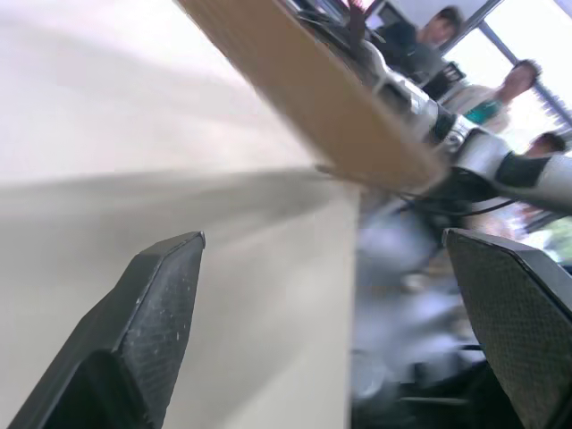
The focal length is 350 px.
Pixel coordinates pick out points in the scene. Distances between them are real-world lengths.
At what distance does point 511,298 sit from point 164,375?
0.239 ft

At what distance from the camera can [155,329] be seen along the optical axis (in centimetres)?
6.6

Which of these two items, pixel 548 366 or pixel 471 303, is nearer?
pixel 548 366

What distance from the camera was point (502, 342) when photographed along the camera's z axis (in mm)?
74

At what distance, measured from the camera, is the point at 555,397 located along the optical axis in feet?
0.20

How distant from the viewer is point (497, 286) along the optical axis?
0.08 meters

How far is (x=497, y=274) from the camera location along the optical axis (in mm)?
77

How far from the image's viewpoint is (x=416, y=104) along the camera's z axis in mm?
340

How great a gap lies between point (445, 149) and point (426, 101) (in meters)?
0.06

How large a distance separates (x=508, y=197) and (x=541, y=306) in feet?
1.27

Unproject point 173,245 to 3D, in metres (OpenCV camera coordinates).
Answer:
(-0.026, 0.007, 0.082)

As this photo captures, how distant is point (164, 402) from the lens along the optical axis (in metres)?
0.07

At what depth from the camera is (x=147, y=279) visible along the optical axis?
6.6cm

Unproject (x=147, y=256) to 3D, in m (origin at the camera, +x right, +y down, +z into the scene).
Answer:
(-0.029, 0.008, 0.073)

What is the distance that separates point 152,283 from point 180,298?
1.6cm

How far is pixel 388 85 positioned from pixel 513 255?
0.923 ft

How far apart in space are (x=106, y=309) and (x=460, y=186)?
1.342 ft

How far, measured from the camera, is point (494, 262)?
7.9cm

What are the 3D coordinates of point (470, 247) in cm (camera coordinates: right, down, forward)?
(4.7, 0.8, 9.0)
